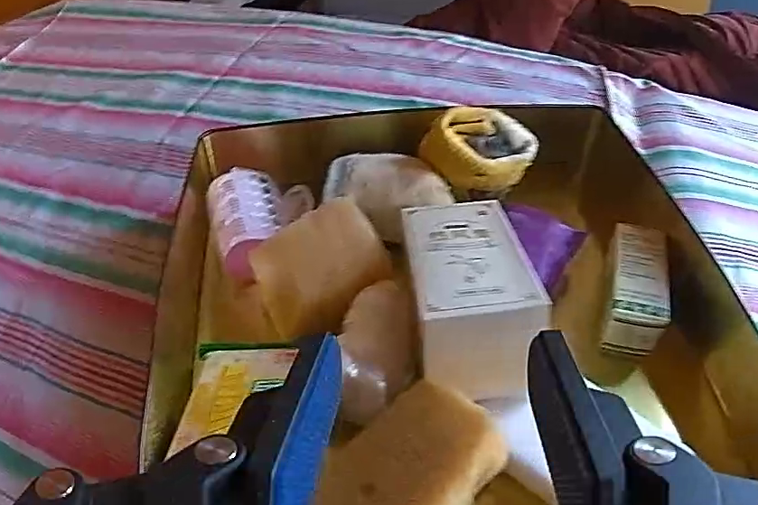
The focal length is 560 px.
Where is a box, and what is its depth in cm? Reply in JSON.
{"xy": [482, 305], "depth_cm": 21.3}
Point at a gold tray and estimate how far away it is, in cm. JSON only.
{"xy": [708, 378], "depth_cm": 26.9}
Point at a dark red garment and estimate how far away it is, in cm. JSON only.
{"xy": [749, 60], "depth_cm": 58.7}
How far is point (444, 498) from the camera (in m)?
0.17
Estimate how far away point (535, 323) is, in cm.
21.4
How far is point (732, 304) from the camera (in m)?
0.25
